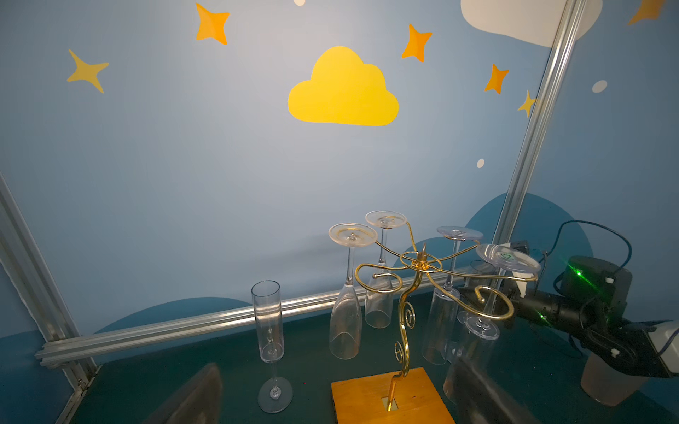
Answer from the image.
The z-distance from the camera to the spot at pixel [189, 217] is 481 millimetres.
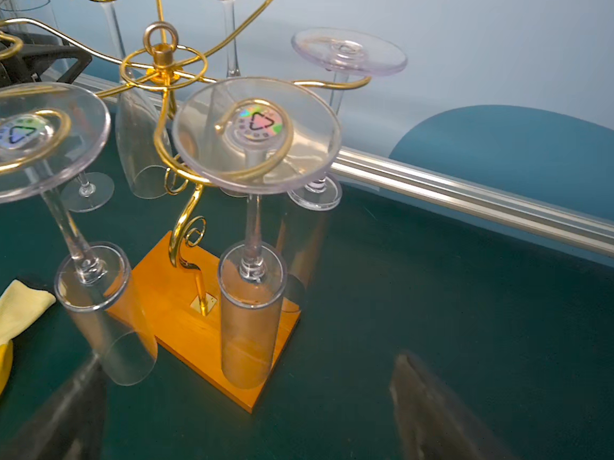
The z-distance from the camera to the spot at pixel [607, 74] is 425 millimetres.
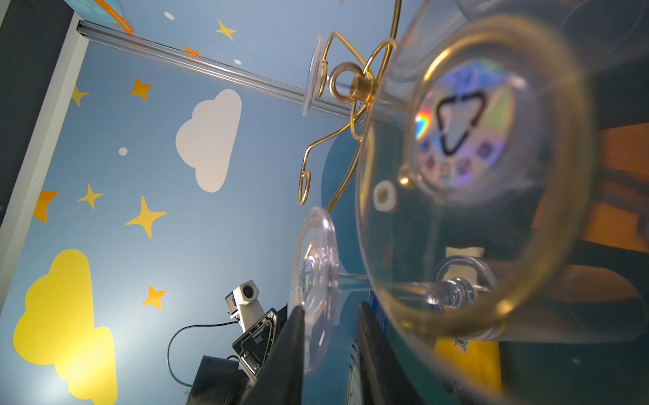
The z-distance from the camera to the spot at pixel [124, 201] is 637 millimetres.
